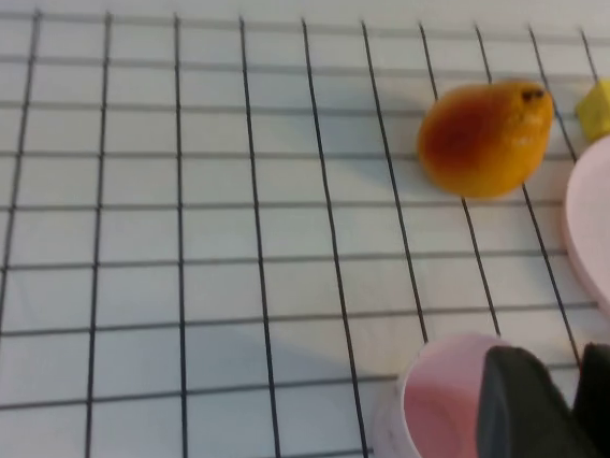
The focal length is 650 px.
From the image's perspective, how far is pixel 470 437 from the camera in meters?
0.384

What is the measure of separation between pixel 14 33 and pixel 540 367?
468mm

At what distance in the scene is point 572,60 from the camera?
55.1 centimetres

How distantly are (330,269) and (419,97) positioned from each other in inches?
6.70

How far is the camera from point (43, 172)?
41.9 centimetres

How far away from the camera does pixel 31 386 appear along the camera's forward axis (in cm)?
35.5

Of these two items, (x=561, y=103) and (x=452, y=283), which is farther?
(x=561, y=103)

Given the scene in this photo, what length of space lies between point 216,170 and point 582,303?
26.3 centimetres

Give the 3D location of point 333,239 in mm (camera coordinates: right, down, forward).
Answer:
(19, 7, 432)

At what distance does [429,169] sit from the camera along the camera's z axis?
44.9 centimetres

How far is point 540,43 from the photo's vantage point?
1.816ft

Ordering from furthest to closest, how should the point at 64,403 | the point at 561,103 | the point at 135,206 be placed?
the point at 561,103, the point at 135,206, the point at 64,403

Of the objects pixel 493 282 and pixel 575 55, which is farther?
pixel 575 55

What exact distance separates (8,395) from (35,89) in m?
0.210

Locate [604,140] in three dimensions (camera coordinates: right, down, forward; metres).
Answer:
(0.222, -0.066, 0.488)

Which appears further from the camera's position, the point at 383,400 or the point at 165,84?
the point at 165,84

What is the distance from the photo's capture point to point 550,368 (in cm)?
41.7

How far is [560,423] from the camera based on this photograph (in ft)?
0.286

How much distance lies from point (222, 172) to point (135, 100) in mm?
83

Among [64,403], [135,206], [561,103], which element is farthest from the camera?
[561,103]

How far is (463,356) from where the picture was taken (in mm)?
341

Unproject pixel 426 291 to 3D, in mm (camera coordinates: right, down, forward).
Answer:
(79, 41, 426)

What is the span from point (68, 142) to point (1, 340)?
138mm
